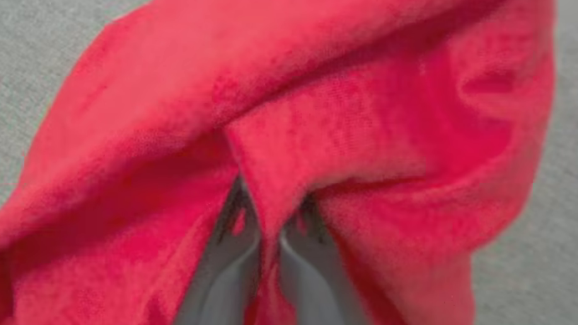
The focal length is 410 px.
direct distance the surface at (558, 317)–the surface at (4, 3) (millimeters): 299
camera-to-surface at (30, 24) distance (millimeters): 205
the surface at (4, 3) depth value (millimeters): 211
nearer of the surface at (523, 253) and the surface at (575, 85): surface at (523, 253)
distance from camera to the surface at (558, 317) (millimeters): 155
the surface at (563, 213) camera depth (millimeters): 167
the surface at (561, 275) depth (millimeters): 160
